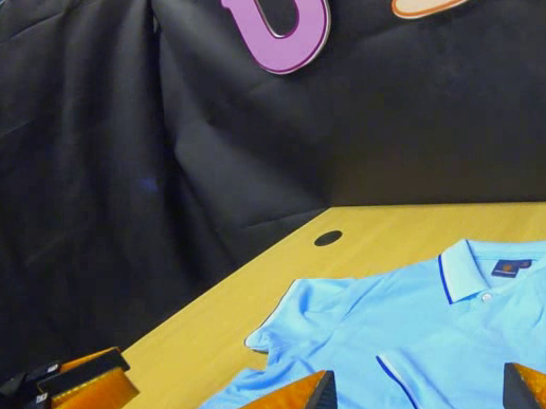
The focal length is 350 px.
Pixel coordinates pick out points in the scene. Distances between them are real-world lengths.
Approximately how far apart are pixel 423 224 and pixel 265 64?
0.453 m

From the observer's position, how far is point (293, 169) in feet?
2.326

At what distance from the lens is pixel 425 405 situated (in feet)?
0.614

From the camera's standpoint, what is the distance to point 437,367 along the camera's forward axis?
0.218 m

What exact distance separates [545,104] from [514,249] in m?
0.217

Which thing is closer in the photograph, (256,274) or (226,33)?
(256,274)

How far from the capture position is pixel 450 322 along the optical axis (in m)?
0.259

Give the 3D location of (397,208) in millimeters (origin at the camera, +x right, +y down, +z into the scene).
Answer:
(216, 8, 561)

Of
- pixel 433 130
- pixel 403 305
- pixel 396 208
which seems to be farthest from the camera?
pixel 396 208

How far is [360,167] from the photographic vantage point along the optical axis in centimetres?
58.2

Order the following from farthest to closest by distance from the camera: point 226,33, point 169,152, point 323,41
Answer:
point 169,152, point 226,33, point 323,41

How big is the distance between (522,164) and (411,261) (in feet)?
0.723

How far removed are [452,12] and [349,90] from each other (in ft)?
0.714

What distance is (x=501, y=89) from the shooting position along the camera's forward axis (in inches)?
13.17

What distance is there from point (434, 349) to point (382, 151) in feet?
1.253

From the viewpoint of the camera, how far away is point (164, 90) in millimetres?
938

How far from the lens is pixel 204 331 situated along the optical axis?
1.588 feet

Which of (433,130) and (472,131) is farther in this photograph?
(433,130)

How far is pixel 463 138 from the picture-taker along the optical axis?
0.412 m

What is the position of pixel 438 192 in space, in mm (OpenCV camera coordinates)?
(262, -24, 494)

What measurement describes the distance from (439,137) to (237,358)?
1.447 feet

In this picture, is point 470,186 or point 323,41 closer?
point 470,186

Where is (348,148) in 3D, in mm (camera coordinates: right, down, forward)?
(128, -111, 576)
